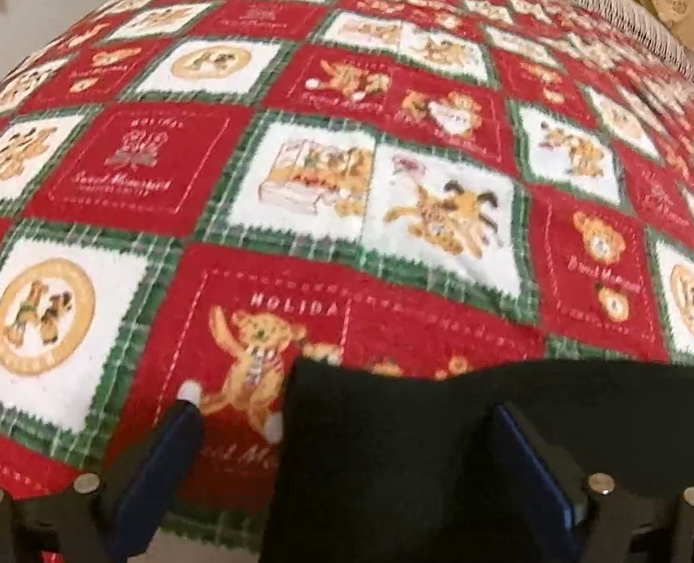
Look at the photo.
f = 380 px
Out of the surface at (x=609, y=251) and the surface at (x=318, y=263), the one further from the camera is the surface at (x=609, y=251).
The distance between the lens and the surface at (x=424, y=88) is 22.6 centimeters.
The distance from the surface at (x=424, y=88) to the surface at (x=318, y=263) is 16.0 centimeters.
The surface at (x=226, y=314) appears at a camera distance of 12.8 centimeters.
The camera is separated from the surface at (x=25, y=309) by 11.3 centimeters.
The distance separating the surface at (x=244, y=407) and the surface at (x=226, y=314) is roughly 3.4 centimeters.
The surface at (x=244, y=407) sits 11.3 centimeters from the camera.
